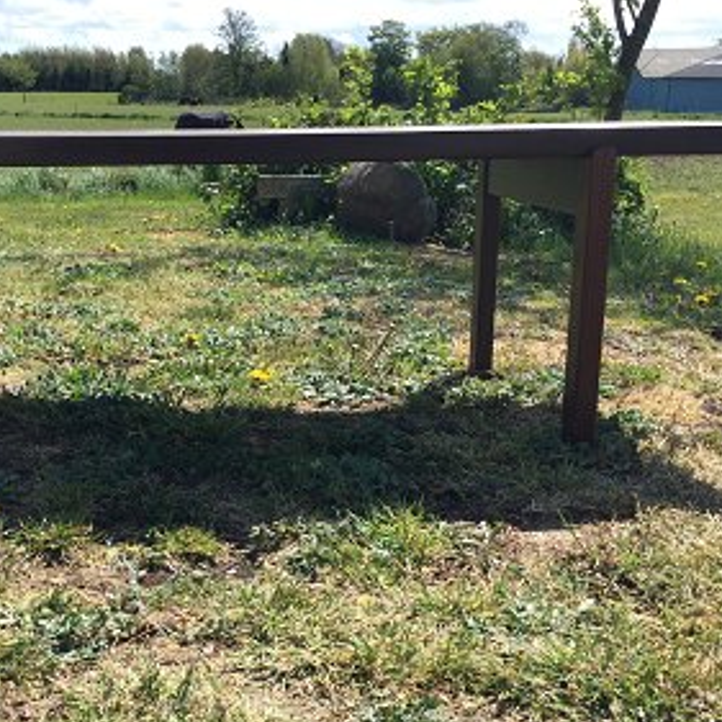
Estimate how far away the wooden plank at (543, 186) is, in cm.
412.7
